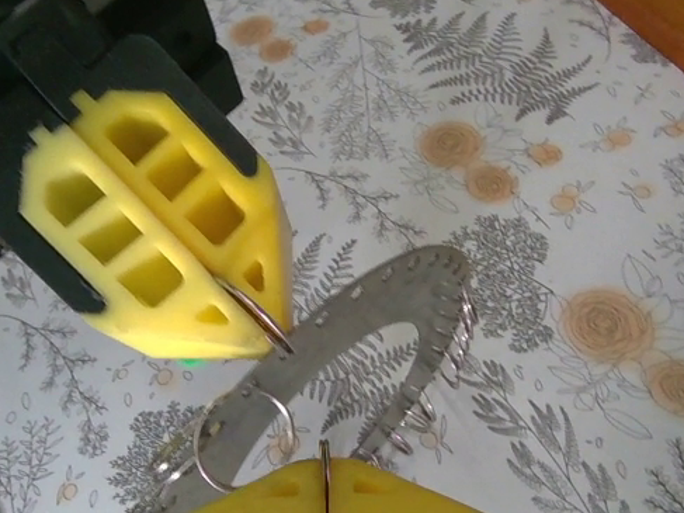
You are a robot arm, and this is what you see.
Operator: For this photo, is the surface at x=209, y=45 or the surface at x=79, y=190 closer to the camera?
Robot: The surface at x=79, y=190 sits closer.
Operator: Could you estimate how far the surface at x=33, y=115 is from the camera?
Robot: Approximately 11.5 centimetres.
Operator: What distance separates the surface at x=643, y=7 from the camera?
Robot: Depth: 37.7 centimetres.
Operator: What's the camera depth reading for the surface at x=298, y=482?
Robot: Maybe 8.0 centimetres.
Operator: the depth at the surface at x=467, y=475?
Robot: Approximately 24.2 centimetres.
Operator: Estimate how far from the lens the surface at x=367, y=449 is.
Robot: Somewhere near 25.3 centimetres.
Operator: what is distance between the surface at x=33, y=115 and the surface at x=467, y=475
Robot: About 21.7 centimetres apart.
